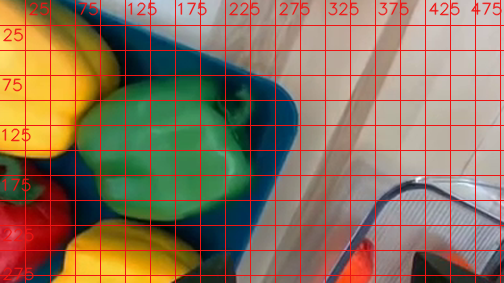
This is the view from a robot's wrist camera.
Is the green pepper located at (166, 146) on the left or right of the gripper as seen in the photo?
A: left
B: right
A
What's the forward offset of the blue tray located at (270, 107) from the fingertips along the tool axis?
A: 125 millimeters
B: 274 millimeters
A
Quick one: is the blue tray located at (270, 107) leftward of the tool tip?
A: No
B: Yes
B
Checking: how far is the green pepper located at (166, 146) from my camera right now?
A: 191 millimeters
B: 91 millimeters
A
